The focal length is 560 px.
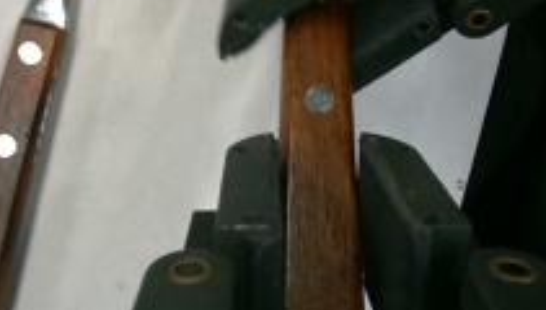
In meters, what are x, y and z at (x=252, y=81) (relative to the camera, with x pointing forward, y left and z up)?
(0.173, 0.006, 0.023)

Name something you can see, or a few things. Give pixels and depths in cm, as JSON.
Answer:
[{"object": "wooden-handled utensil", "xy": [319, 259], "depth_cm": 8.6}]

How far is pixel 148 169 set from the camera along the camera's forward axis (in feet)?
0.54

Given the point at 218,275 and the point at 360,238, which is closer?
the point at 218,275

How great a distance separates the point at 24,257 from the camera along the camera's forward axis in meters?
0.15

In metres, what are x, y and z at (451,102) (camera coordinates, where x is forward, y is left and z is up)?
(0.181, -0.058, 0.017)

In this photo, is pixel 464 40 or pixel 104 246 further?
pixel 464 40

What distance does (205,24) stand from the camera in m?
0.17

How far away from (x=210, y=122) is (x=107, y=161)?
3.2 cm

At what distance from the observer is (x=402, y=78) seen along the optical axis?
0.590 ft

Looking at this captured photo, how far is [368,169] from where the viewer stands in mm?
88

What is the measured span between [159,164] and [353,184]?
0.287 ft

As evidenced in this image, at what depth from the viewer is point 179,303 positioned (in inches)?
2.44

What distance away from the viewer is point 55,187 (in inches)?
6.28

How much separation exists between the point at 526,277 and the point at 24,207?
134 mm

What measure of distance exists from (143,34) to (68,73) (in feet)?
0.08

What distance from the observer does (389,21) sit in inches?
4.74

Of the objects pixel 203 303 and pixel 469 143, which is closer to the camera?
pixel 203 303
